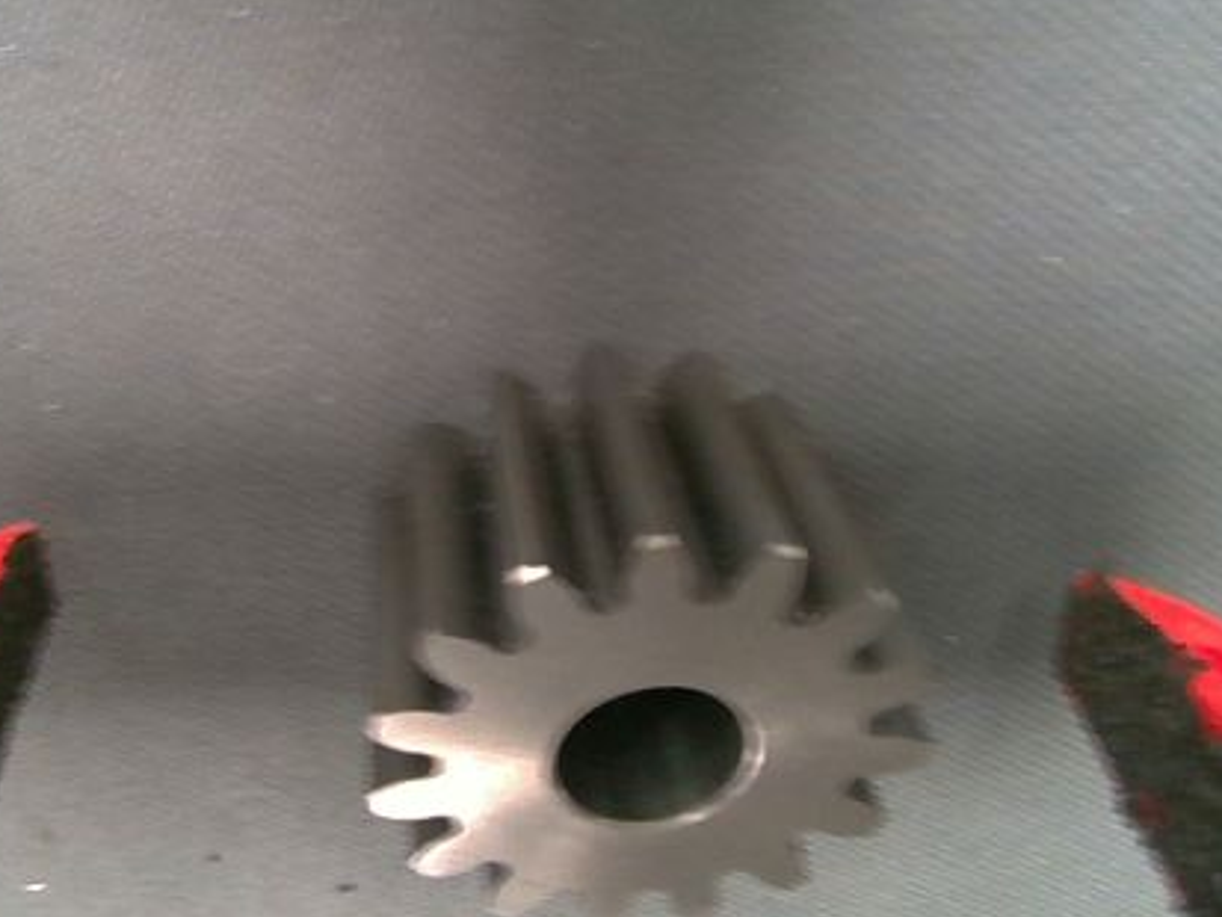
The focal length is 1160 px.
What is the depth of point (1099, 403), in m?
0.10
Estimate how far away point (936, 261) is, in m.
0.10
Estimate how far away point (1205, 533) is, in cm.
11.3
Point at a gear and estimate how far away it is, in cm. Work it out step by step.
Position in the image: (655, 675)
Edge pixels: (386, 634), (900, 634)
Size in pixels = 900 - 386 = 514 px
Physical size ~ 3.8 cm
Distance from the camera = focal length * physical size / size in pixels = 1160 * 3.8 / 514 = 8.6 cm
